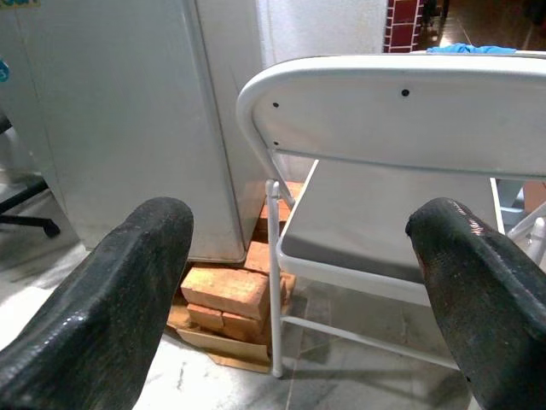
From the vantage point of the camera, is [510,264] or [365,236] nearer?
[510,264]

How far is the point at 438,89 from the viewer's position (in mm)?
307

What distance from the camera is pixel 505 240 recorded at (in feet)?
0.24

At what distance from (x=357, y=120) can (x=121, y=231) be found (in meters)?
0.34

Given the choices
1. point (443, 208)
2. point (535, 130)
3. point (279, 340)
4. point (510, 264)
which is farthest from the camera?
point (279, 340)

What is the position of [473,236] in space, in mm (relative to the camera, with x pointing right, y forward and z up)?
(44, 75, -8)

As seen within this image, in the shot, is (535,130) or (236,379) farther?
(236,379)

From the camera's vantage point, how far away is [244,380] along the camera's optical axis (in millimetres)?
817

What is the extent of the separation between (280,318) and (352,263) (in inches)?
10.10

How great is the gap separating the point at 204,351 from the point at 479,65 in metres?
0.85

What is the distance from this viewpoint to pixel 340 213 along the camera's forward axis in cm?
64.0

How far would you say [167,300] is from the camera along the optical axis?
8.5 cm

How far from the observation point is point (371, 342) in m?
0.70

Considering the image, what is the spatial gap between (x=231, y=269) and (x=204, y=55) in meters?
0.49

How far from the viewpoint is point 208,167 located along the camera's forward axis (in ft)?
2.15

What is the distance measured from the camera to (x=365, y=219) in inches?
24.43

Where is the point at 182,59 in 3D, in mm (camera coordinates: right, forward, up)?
(-137, 525, 219)

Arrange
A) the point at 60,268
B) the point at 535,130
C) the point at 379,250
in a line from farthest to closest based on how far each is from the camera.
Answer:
the point at 60,268 → the point at 379,250 → the point at 535,130

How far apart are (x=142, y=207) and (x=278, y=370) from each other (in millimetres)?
811

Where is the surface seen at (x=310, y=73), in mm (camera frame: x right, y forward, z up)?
(39, 337, 126)

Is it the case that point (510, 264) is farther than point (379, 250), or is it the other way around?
point (379, 250)

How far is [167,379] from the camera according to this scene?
837mm

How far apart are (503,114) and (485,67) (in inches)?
2.18
